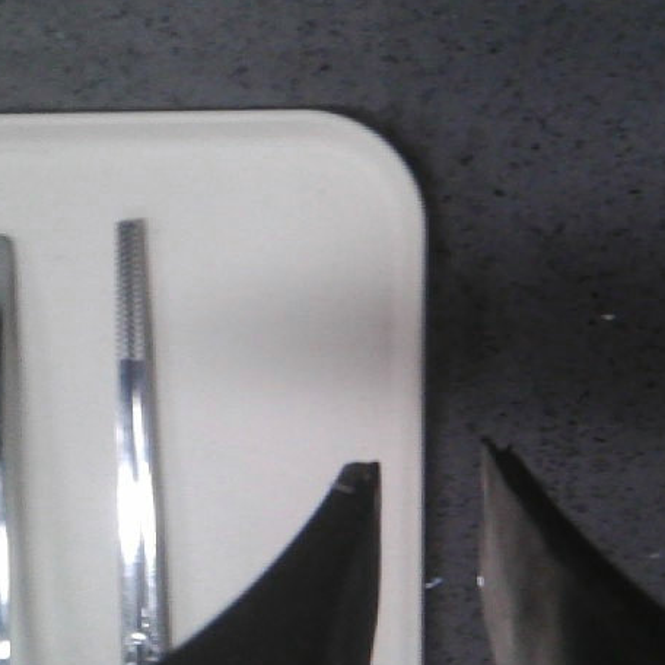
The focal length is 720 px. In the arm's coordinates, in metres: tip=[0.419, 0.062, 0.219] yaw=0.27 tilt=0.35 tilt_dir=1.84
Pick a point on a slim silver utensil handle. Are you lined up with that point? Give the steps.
Slim silver utensil handle: pixel (145, 633)
Spot straight below the gripper: (436, 418)
Error right in the image: about -0.090 m
Error up in the image: about -0.061 m
Image right, in the arm's axes = (cos(yaw), sin(yaw)) = (cos(0.27), sin(0.27)) = (0.964, 0.267)
Image up, in the arm's axes = (-sin(yaw), cos(yaw)) = (-0.267, 0.964)
Move = error right * image right + error up * image up = -0.090 * (0.964, 0.267) + (-0.061) * (-0.267, 0.964) = (-0.070, -0.083) m
Target = tip + move = (0.419, 0.062) + (-0.070, -0.083) = (0.349, -0.021) m
Distance to move = sqrt((-0.070)^2 + (-0.083)^2) = 0.109 m
Lined up (within 0.02 m)? 0.109 >= 0.02, so no
